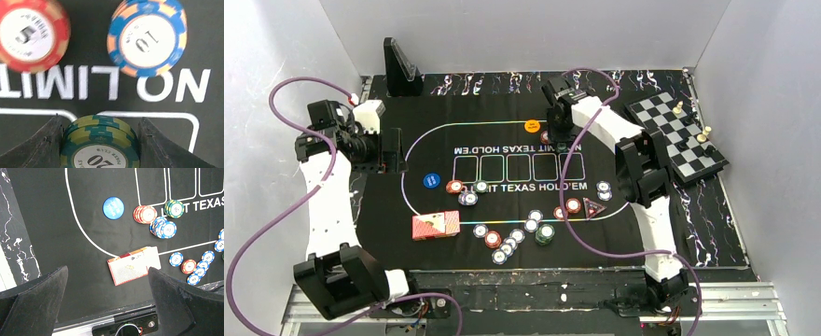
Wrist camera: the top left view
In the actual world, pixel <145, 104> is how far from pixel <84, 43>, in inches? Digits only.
2.2

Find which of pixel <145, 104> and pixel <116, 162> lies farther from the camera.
pixel <145, 104>

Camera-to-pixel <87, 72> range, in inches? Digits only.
6.3

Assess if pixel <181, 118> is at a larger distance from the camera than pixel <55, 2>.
yes

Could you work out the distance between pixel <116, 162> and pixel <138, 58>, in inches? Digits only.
2.1

